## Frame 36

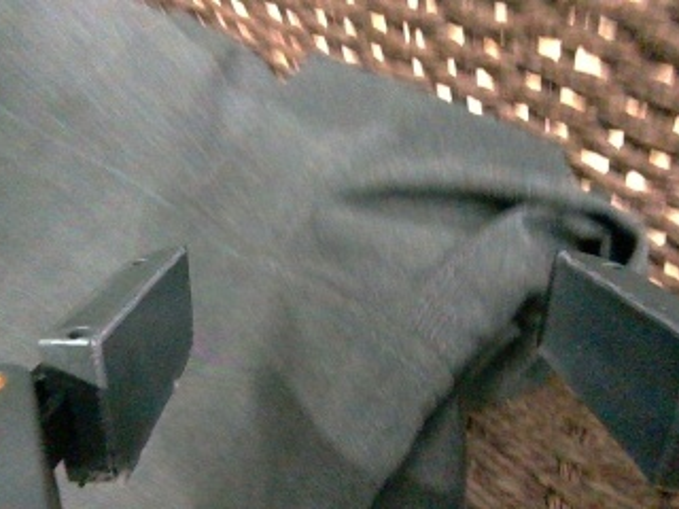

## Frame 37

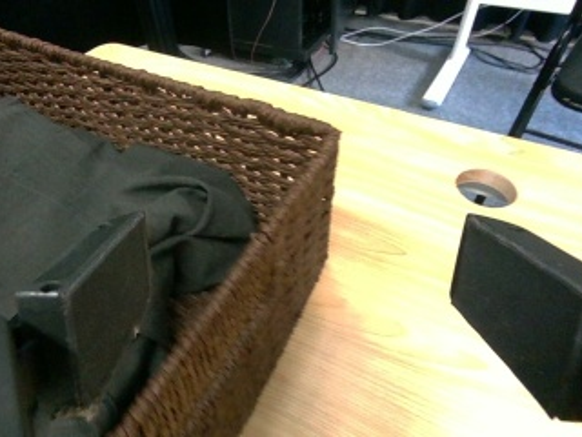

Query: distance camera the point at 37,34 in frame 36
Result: Roughly 13.9 centimeters from the viewpoint.
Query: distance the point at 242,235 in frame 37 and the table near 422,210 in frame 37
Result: Roughly 16.5 centimeters.
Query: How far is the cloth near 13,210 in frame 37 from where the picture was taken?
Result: Looks like 26.5 centimeters.
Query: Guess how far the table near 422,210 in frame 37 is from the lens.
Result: Its depth is about 34.1 centimeters.
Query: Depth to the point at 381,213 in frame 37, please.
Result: That's 33.9 centimeters.
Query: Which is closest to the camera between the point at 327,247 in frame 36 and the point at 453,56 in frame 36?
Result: The point at 327,247 in frame 36, it seems.
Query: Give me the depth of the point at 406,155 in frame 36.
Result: The depth is 14.2 centimeters.
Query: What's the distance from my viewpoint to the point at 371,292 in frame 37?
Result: Looks like 28.7 centimeters.
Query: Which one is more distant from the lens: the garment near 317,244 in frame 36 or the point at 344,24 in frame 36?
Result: The point at 344,24 in frame 36, I'd say.
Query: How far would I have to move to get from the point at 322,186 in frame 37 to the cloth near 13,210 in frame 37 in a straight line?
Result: Roughly 21.9 centimeters in a straight line.
